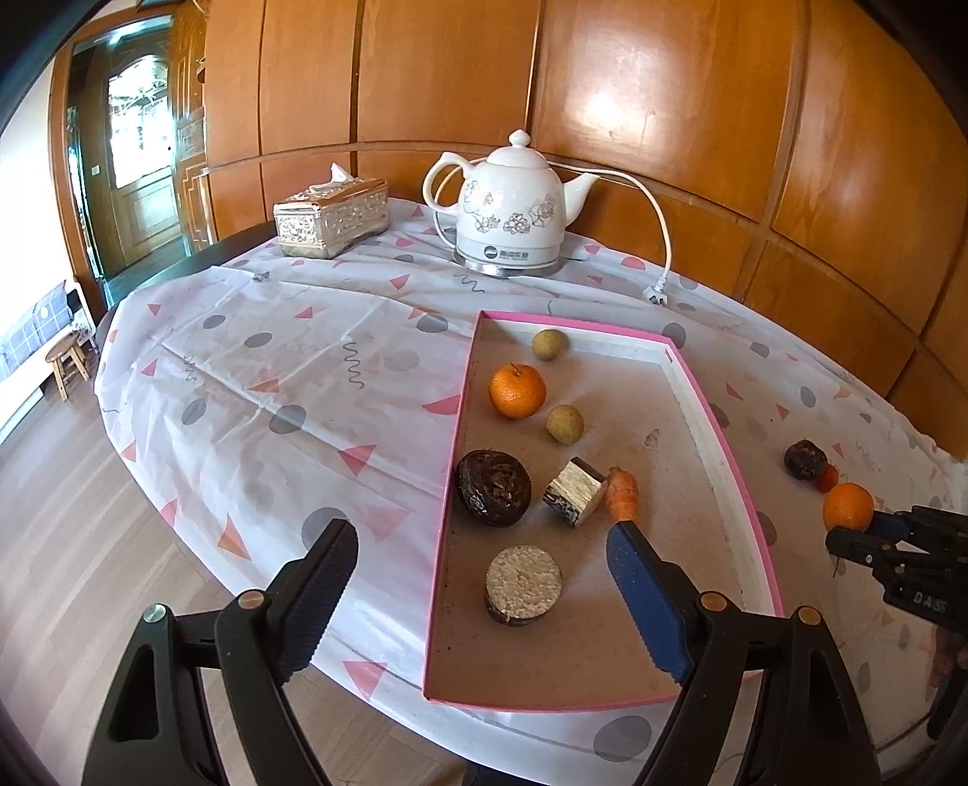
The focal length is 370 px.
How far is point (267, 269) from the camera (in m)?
0.463
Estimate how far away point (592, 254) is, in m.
0.512
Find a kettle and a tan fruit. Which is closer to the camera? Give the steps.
Kettle: at (512, 208), depth: about 40.0 cm
Tan fruit: at (566, 424), depth: about 24.1 cm
Depths: 24.1 < 40.0
Answer: tan fruit
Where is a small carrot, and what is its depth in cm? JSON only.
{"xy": [623, 490], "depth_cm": 20.6}
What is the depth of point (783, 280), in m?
0.402
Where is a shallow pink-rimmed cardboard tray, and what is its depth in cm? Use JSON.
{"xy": [650, 421], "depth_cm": 27.8}
